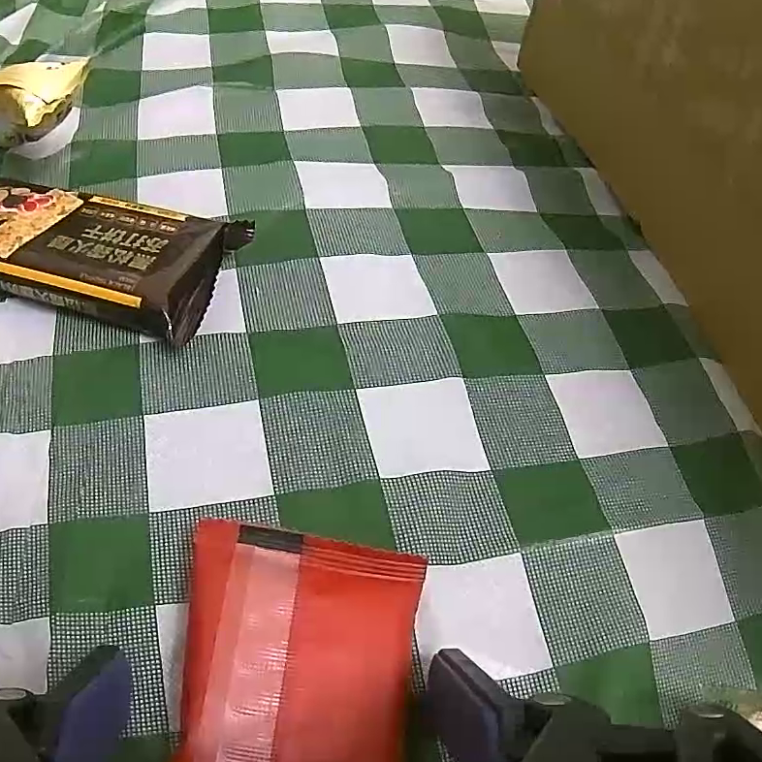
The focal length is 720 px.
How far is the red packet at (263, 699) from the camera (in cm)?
15.0
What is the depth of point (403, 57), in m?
0.307
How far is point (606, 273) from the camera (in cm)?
23.9
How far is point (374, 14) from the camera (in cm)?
32.0
